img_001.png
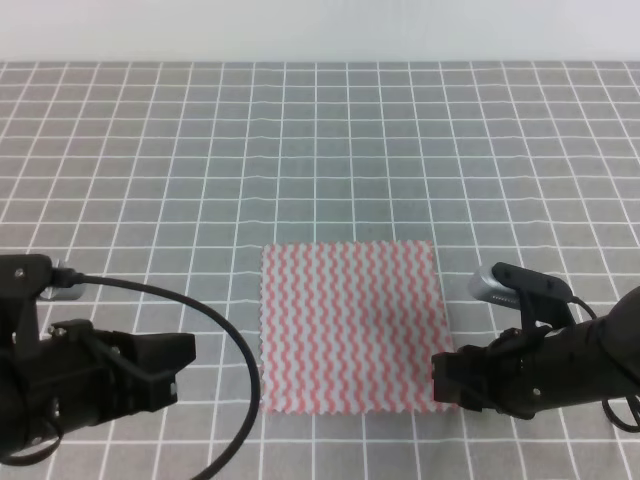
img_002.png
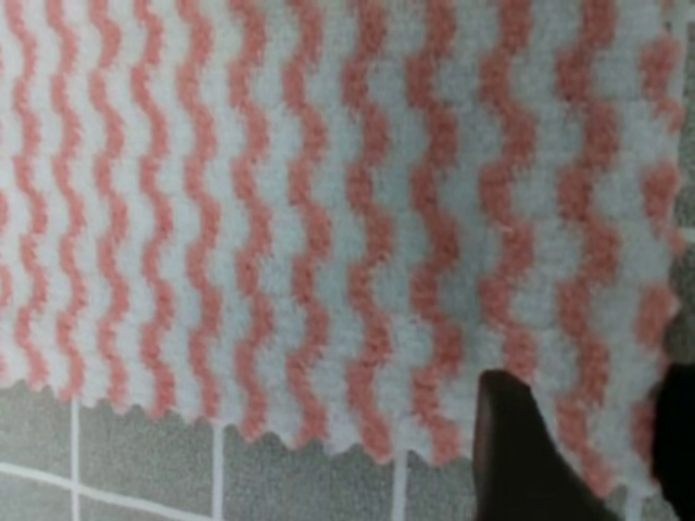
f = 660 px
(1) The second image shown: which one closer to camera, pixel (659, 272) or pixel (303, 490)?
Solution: pixel (659, 272)
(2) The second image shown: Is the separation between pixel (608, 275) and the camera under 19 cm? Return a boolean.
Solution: true
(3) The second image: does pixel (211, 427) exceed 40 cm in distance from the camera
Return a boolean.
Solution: false
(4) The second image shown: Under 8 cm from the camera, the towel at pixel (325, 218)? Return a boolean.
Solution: false
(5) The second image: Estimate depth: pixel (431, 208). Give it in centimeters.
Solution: around 14.3 cm
